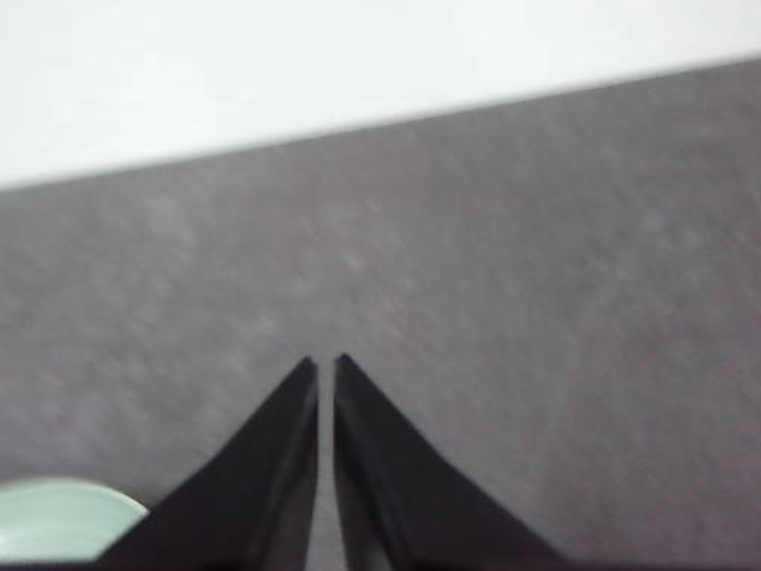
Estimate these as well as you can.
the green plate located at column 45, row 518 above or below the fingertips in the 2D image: below
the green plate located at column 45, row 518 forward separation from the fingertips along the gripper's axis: 15.0 centimetres
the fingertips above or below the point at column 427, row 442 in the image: above
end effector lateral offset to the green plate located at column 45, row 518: 13.6 centimetres left
